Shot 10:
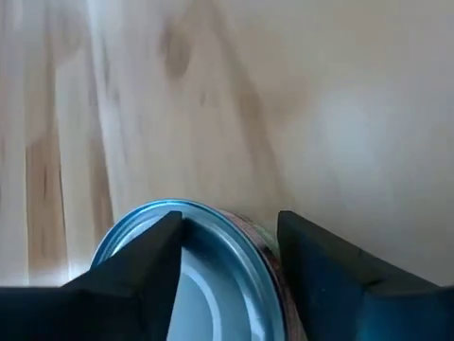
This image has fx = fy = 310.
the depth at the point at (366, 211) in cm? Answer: 10.8 cm
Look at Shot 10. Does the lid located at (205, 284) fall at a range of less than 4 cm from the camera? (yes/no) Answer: No
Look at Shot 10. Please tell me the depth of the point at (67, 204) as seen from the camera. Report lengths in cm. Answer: 18.5 cm
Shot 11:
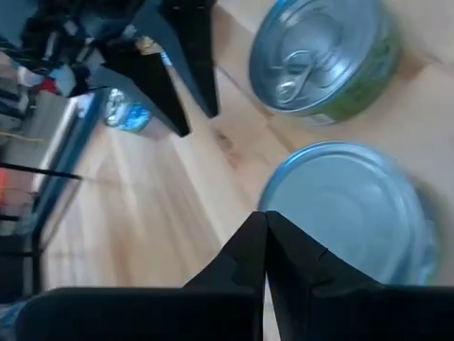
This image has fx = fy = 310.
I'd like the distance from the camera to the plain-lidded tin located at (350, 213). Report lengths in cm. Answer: 13.3 cm
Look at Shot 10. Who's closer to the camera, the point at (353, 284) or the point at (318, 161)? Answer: The point at (353, 284)
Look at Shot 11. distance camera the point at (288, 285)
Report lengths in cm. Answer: 7.3 cm
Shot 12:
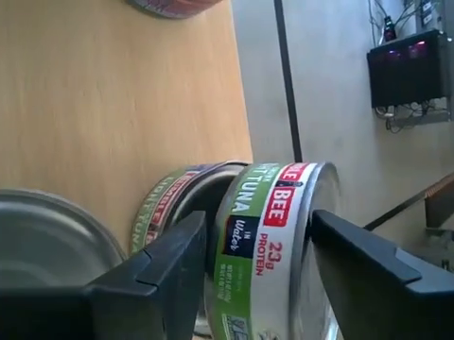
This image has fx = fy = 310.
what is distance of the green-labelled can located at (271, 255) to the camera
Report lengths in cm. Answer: 9.4 cm
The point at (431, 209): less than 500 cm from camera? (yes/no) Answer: Yes
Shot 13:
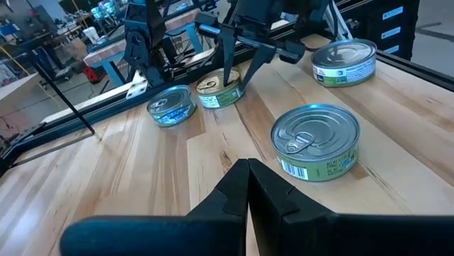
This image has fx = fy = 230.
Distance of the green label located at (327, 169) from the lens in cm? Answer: 20.7 cm
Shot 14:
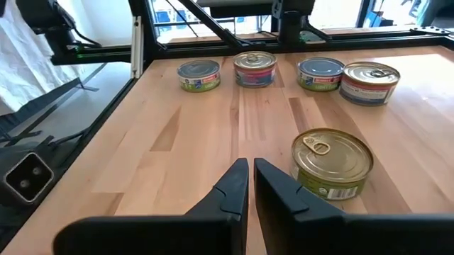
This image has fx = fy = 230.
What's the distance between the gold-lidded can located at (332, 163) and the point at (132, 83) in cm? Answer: 44.0 cm
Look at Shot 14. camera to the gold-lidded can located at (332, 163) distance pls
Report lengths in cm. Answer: 24.2 cm
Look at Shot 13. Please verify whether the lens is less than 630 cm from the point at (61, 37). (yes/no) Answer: Yes
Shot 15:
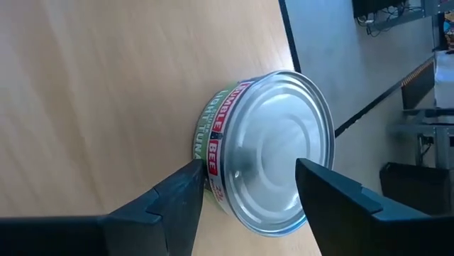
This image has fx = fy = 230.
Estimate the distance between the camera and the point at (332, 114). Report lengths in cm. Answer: 203.9 cm
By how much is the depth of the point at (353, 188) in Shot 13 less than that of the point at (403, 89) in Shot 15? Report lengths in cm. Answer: 283.6 cm
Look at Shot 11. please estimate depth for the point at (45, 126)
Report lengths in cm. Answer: 419.1 cm
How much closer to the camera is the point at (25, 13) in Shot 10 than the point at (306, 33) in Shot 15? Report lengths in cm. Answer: 155.8 cm
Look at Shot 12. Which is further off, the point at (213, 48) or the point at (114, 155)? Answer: The point at (213, 48)
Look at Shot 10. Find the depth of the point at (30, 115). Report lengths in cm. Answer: 22.5 cm
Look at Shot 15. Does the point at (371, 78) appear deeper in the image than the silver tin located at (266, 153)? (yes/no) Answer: Yes
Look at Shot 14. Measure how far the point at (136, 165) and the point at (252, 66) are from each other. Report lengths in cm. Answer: 26.9 cm
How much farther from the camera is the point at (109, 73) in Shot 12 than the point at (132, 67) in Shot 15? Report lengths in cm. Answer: 4.1 cm
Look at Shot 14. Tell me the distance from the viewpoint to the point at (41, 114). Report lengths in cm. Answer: 205.5 cm
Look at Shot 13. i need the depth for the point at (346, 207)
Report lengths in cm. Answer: 19.4 cm
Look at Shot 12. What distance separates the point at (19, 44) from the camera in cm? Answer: 12.4 cm
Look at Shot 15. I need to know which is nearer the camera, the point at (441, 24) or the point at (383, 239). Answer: The point at (383, 239)
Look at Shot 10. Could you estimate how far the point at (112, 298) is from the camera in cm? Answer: 4.4 cm
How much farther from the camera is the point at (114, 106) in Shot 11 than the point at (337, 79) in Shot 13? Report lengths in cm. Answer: 6.1 cm
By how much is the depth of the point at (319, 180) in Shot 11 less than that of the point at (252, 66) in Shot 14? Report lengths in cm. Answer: 29.1 cm
